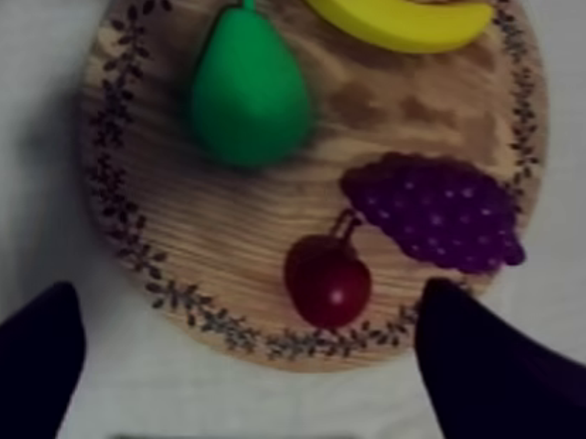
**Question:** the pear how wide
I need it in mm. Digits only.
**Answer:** 59

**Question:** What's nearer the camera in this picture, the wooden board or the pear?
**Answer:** pear

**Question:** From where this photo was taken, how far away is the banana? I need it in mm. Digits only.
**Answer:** 288

